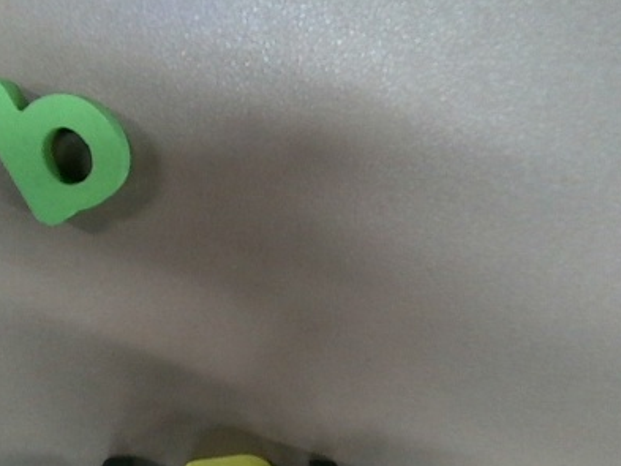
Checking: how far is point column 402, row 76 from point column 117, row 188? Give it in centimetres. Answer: 6.6 cm
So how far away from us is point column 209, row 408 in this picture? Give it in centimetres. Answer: 14.5 cm
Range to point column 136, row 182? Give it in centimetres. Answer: 13.4 cm
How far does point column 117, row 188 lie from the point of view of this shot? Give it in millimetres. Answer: 133 mm
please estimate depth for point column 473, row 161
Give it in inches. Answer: 5.4 in
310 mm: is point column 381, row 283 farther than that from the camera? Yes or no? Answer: no
